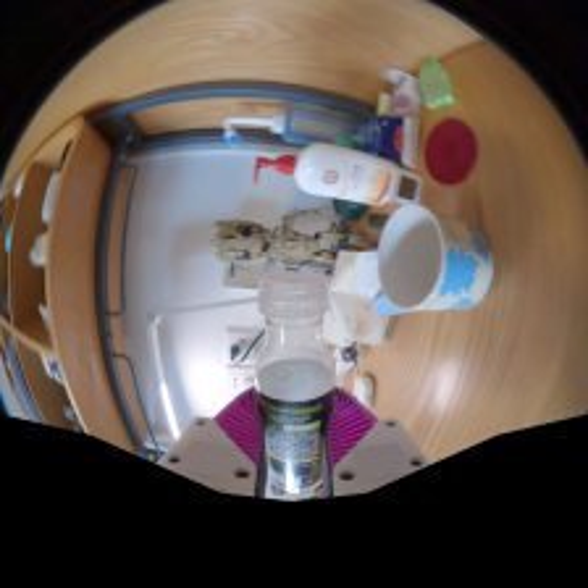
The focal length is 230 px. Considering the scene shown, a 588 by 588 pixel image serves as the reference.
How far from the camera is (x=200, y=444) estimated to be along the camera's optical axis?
0.241 ft

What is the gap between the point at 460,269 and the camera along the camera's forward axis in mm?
123

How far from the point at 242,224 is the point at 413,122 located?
285mm

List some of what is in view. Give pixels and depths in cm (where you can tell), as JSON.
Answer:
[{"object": "red lid", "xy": [452, 153], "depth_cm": 16.3}, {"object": "light blue holder", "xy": [429, 261], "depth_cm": 19.1}, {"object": "metal can", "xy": [295, 434], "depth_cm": 10.2}, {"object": "wooden table", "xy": [500, 316]}, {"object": "clear plastic water bottle", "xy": [290, 321]}]

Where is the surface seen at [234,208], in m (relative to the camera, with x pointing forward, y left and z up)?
(0.469, 0.133, 0.185)

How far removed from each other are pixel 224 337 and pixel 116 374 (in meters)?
0.28

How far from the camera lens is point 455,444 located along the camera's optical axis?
14.7 cm

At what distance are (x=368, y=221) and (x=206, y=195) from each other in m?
0.35

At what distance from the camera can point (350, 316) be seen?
0.31 meters

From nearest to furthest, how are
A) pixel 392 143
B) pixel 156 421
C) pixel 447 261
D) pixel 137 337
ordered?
pixel 447 261, pixel 392 143, pixel 137 337, pixel 156 421

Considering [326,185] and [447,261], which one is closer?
[447,261]

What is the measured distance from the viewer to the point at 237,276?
1.444ft

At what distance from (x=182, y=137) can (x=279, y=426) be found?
553 mm

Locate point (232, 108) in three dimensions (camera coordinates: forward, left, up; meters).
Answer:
(0.321, 0.122, 0.355)

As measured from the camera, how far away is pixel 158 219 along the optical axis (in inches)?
17.30

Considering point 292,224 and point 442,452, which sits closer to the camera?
point 442,452

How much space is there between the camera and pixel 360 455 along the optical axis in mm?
71

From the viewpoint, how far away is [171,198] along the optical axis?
17.26 inches
